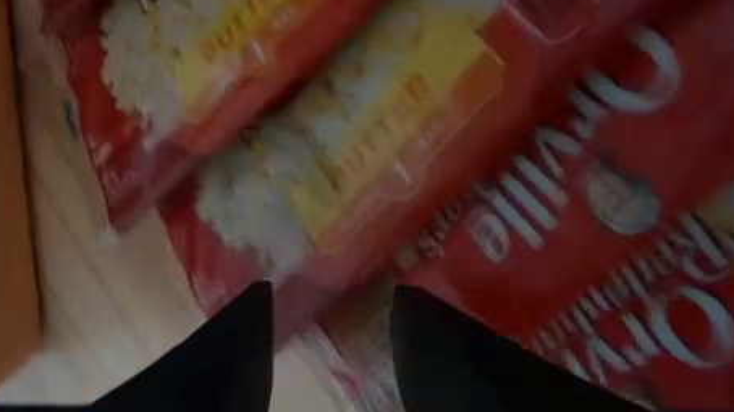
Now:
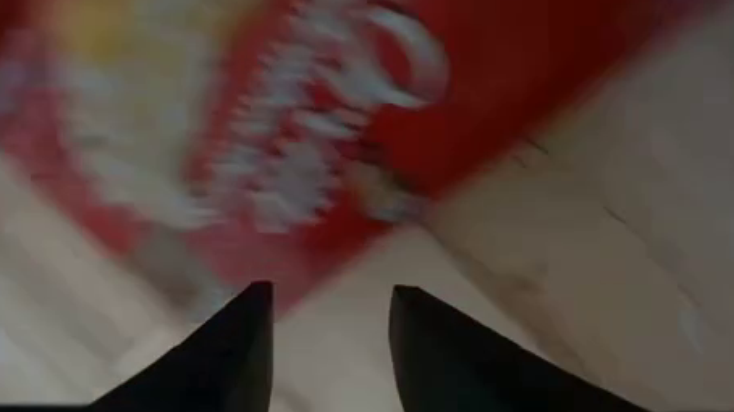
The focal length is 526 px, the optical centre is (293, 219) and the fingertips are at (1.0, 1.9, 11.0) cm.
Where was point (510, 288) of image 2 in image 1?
out of view
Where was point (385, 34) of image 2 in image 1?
[689, 305]
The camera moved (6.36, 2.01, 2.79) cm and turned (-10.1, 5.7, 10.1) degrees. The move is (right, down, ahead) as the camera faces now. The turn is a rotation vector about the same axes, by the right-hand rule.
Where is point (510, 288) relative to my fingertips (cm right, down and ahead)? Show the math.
Match in image 1: out of view, so can't triangulate
Depth: about 12.3 cm
Right of the camera = (x - centre x) * depth / focal length = (510 - 293) * 12.3 / 526 = 5.1 cm
Down from the camera = (y - centre y) * depth / focal length = (288 - 219) * 12.3 / 526 = 1.6 cm
From the fingertips = (right, down, depth) - fingertips = (5.1, 1.6, 12.3) - (1.0, 1.9, 11.0) = (4.1, -0.3, 1.3) cm
If I closed now, would that point be between the fingertips? maybe
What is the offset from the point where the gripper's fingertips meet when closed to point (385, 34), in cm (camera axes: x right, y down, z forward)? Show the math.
Match in image 1: (689, 305)
Lens distortion: small
Without the rotation = (689, 305) rotated by (10.1, -5.7, -10.1) degrees = (612, 148)
Disparity in x = 612 - 385 = 227 px
Pixels from centre = 612 - 293 = 319 px
Depth = (focal length * move right - pixels from centre * move ahead) / disparity = (526 * 6.36 - 319 * 2.79) / 227 = (3345.36 - 890.01) / 227 = 2455.35 / 227 = 10.8 cm
Right of the camera = (x - centre x) * depth / focal length = (385 - 293) * 10.8 / 526 = 1.9 cm
Down from the camera = (y - centre y) * depth / focal length = (34 - 219) * 10.8 / 526 = -3.8 cm
From the fingertips = (right, down, depth) - fingertips = (1.9, -3.8, 10.8) - (1.0, 1.9, 11.0) = (0.9, -5.7, -0.2) cm
If I closed now, would that point be between the fingertips? no
